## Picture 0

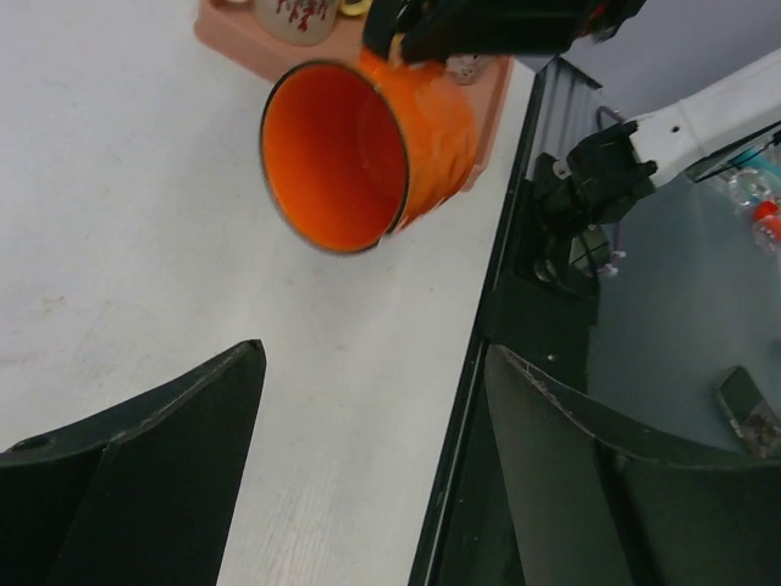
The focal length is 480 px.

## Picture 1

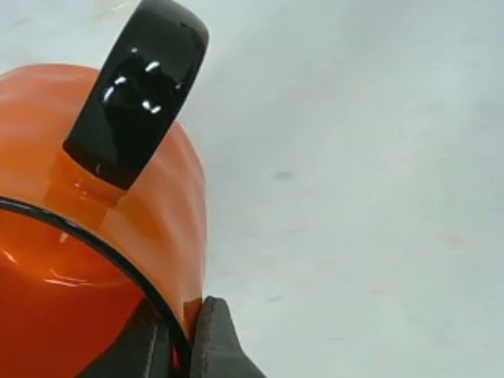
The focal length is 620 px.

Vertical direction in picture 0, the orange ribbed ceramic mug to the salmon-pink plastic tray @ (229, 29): up.
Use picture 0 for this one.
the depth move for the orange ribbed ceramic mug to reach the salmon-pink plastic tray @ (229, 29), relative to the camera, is farther
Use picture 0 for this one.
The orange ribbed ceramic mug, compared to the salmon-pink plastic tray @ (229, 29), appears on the right side in the image.
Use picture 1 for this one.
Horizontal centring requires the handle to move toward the right.
